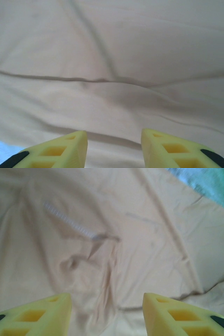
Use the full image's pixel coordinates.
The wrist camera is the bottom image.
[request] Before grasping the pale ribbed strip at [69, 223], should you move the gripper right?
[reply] No
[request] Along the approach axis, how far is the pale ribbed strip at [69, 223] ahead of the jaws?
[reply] Approximately 0.087 metres
